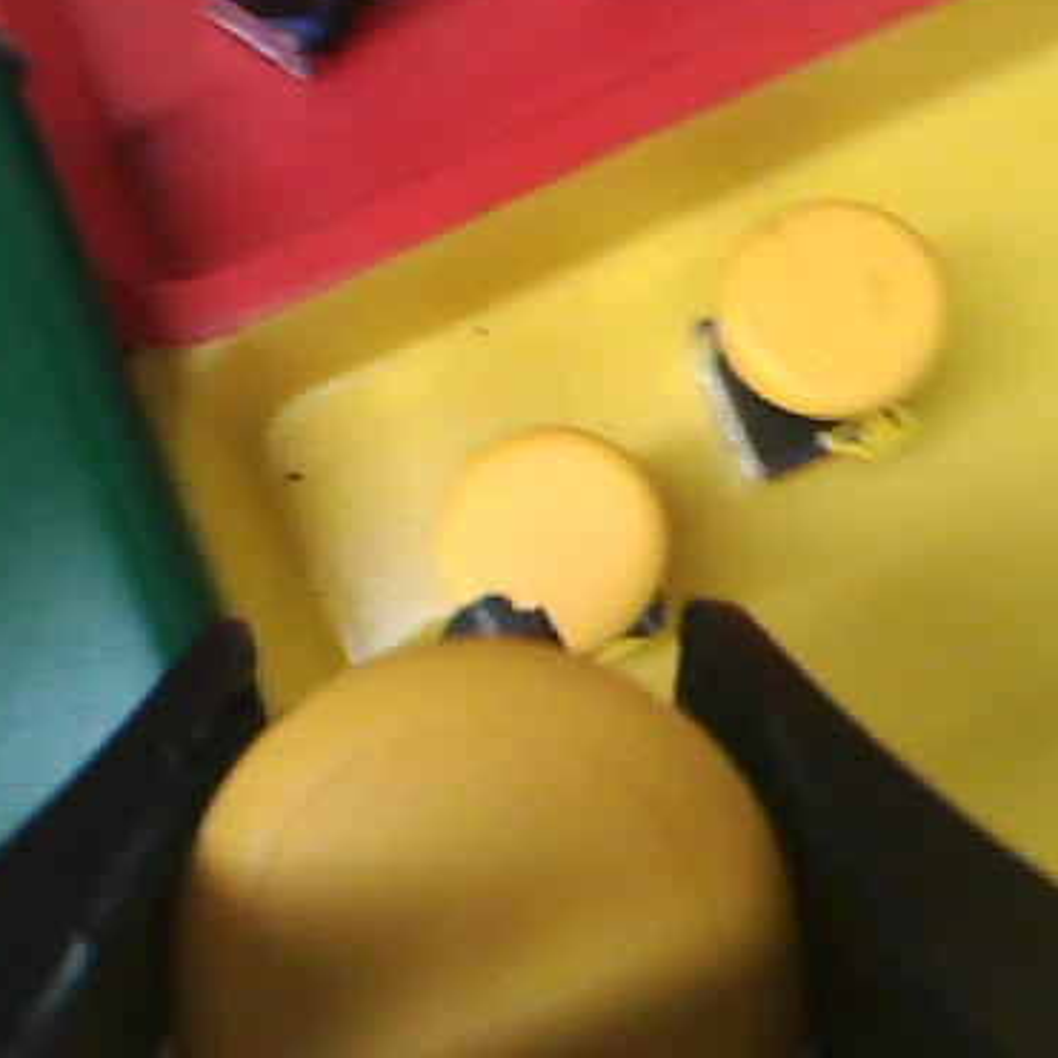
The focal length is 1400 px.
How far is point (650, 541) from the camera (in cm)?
22.6
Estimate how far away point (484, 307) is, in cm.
31.4
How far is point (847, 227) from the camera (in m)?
0.238
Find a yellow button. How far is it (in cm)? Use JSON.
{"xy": [830, 315], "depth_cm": 23.4}
